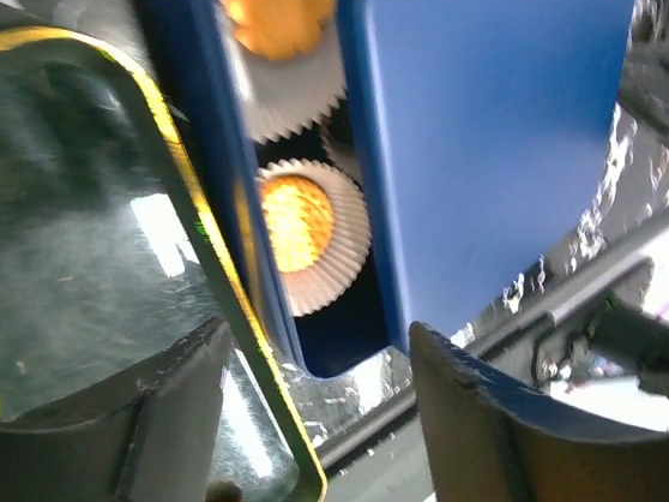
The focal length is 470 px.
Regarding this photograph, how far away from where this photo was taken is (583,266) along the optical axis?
1.483ft

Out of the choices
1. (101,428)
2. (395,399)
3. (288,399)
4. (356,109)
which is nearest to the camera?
(101,428)

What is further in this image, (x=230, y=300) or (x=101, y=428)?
(x=230, y=300)

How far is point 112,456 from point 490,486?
2.31 inches

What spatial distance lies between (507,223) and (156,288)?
17.5 centimetres

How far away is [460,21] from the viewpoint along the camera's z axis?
162 mm

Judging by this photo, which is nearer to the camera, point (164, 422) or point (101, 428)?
point (101, 428)

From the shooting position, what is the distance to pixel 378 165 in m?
0.17

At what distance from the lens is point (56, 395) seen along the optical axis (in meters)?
0.20

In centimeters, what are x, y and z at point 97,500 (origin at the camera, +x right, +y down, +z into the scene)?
(-3.1, 3.3, 6.0)

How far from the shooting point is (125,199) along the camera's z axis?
19.3 centimetres

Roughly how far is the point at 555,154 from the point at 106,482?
9.64 inches

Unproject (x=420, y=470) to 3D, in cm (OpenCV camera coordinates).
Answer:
(7.7, 19.6, 41.1)

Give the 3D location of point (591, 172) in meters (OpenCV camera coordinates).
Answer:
(0.154, -0.047, 0.282)

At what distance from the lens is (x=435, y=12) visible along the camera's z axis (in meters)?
0.15

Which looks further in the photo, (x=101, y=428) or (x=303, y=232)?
(x=303, y=232)

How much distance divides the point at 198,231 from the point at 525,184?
0.526 ft

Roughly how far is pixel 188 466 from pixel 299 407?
209mm

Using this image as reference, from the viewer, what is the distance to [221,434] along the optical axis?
26.6 cm

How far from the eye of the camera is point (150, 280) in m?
0.21

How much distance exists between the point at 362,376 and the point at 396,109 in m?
0.21

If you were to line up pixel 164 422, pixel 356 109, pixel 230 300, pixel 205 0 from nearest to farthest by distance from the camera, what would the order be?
pixel 164 422
pixel 205 0
pixel 356 109
pixel 230 300

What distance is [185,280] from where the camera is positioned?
8.68 inches
